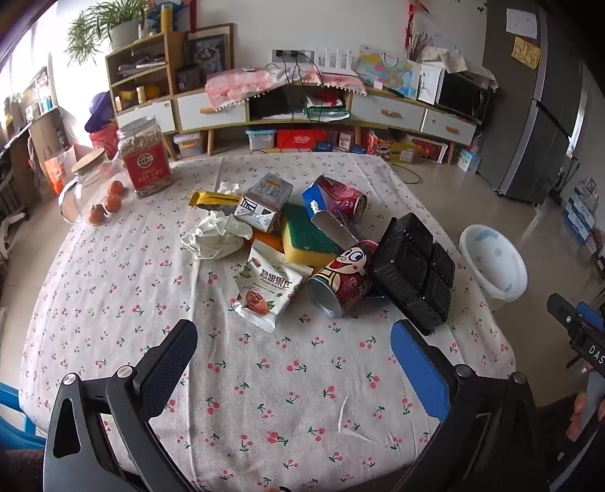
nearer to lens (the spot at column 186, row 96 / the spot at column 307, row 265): The spot at column 307, row 265
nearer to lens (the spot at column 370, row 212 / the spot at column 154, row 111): The spot at column 370, row 212
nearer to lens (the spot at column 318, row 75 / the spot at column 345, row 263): The spot at column 345, row 263
